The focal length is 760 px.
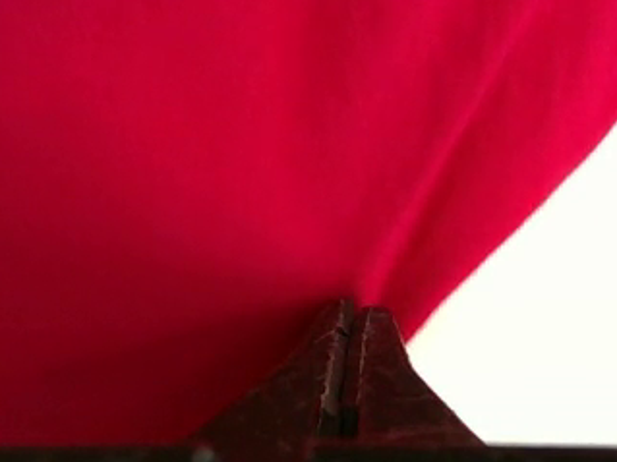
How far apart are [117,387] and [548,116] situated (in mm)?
102

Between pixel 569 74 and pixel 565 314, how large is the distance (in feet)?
0.253

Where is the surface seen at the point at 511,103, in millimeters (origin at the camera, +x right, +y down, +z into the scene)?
(42, -26, 154)

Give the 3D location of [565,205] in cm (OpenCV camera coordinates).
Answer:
(6.6, -0.6, 18.9)

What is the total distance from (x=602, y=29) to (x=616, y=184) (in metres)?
0.056

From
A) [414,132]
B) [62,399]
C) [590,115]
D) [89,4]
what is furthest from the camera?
[590,115]

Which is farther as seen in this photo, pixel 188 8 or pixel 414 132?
pixel 414 132

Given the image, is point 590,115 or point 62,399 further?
point 590,115

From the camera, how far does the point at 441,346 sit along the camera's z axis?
0.176 metres

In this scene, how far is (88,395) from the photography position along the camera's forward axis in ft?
0.403

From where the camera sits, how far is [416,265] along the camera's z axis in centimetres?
15.4

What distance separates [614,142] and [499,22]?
0.230 feet

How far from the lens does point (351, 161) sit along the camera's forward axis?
135 mm

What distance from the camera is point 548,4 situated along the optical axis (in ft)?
0.496

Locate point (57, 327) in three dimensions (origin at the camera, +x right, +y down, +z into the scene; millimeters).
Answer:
(-36, 14, 115)

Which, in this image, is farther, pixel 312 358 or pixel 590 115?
pixel 590 115

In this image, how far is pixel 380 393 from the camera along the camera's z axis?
0.097 m

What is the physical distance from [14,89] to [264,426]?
0.170ft

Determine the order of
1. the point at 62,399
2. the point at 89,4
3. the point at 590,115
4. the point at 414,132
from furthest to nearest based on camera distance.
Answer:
the point at 590,115 > the point at 414,132 > the point at 62,399 > the point at 89,4

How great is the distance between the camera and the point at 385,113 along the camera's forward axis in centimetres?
13.6

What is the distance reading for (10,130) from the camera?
0.100 meters

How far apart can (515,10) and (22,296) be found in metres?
0.101

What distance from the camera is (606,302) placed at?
0.726 feet
